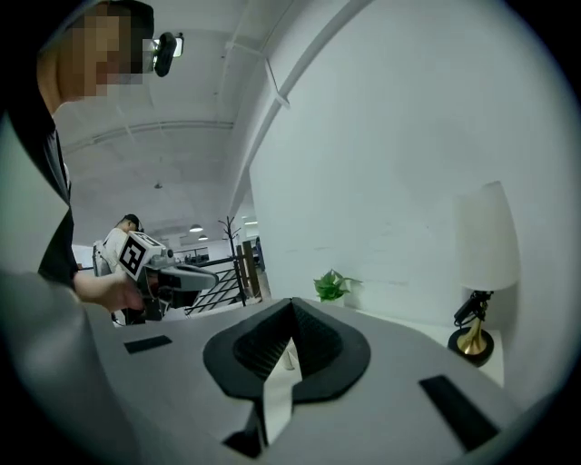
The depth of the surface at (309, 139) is sixty-eight centimetres.
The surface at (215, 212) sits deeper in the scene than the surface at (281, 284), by four hundred seventy-six centimetres.
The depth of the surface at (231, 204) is three hundred centimetres.
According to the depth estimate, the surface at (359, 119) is forty-two centimetres from the camera.
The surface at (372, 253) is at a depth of forty-seven centimetres.
